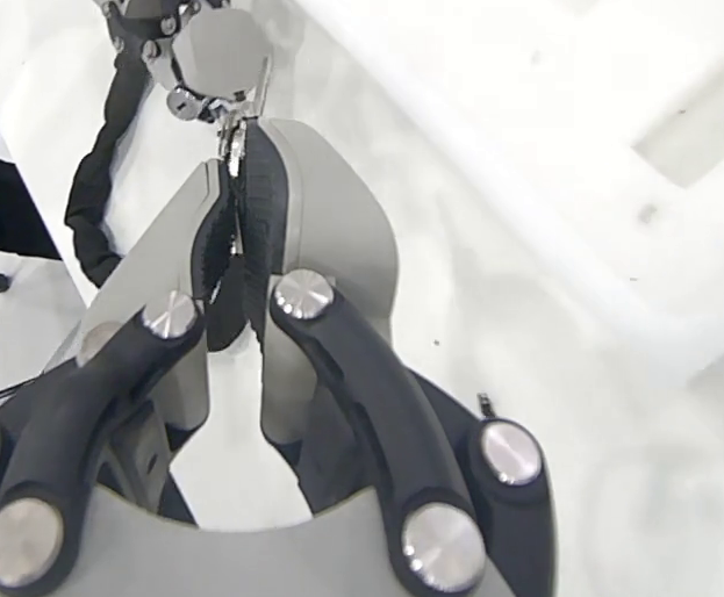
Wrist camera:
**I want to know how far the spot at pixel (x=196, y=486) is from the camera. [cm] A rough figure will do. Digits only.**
36

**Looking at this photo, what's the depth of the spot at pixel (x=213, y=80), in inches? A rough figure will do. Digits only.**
10

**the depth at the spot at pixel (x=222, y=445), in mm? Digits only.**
351

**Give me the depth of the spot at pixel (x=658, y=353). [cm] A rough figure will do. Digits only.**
21

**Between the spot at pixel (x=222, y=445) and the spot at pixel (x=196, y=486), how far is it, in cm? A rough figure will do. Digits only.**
3

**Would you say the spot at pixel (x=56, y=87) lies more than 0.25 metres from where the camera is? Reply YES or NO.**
YES.

